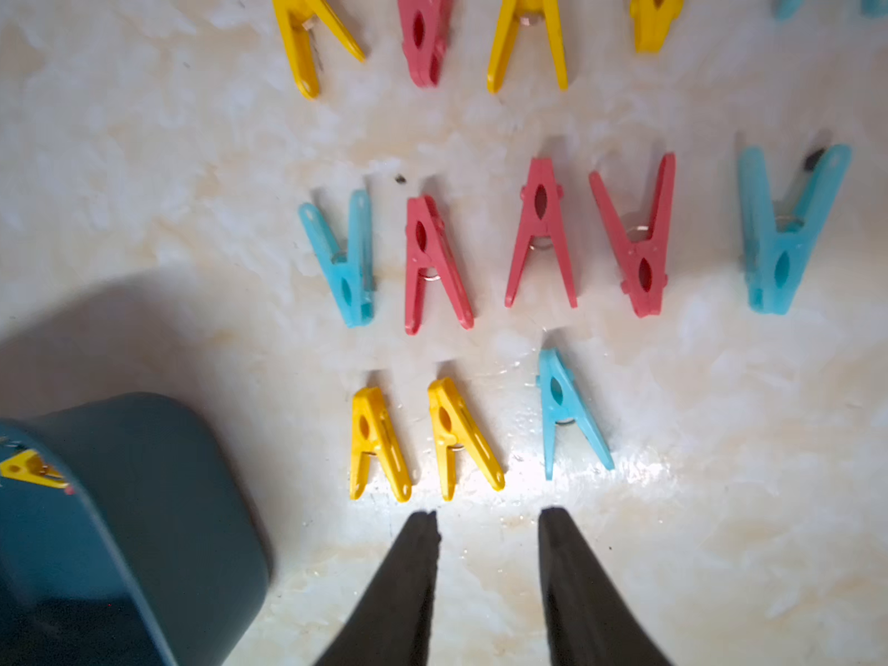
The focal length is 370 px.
Input: Suppose a caption reads 'the yellow peg near column 455, row 431 appears on the right side of the red peg near column 641, row 257'. Is the caption correct?
Output: no
Input: Which is horizontally closer to the right edge of the image, the yellow peg near column 455, row 431 or the red peg near column 641, row 257?
Output: the red peg
